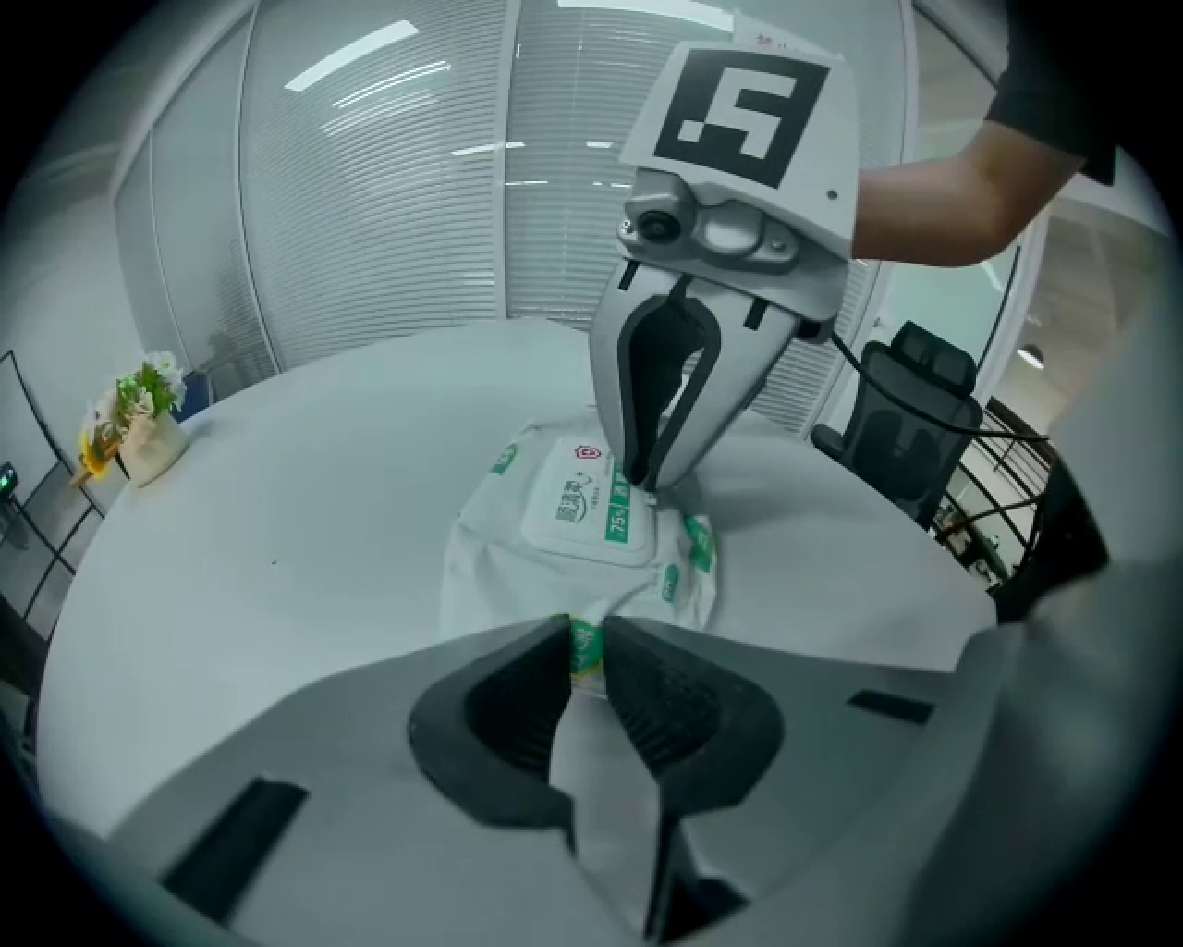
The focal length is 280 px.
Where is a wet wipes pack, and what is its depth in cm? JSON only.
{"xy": [579, 535], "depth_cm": 13.3}
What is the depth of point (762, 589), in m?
0.153
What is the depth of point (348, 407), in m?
0.285
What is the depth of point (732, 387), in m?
0.108
